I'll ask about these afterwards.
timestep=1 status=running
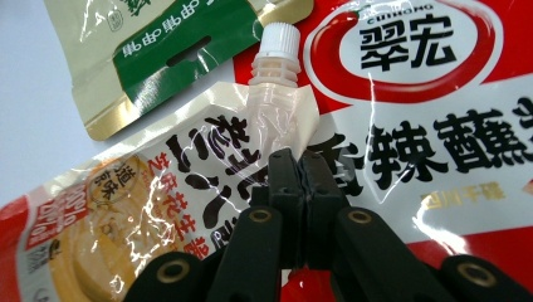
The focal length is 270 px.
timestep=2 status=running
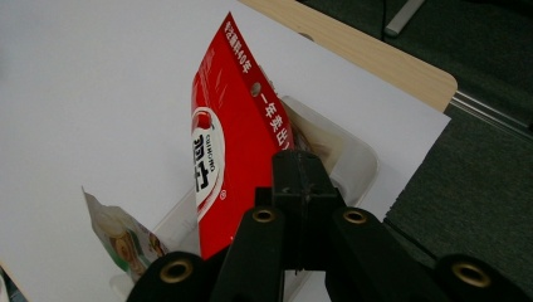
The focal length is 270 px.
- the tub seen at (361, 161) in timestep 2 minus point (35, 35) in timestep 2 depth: -133 millimeters
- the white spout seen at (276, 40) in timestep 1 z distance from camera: 103 millimeters
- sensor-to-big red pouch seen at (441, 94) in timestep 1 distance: 114 millimeters
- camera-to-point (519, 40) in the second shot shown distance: 1352 millimeters
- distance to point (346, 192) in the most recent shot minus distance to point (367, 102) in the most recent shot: -64 millimeters
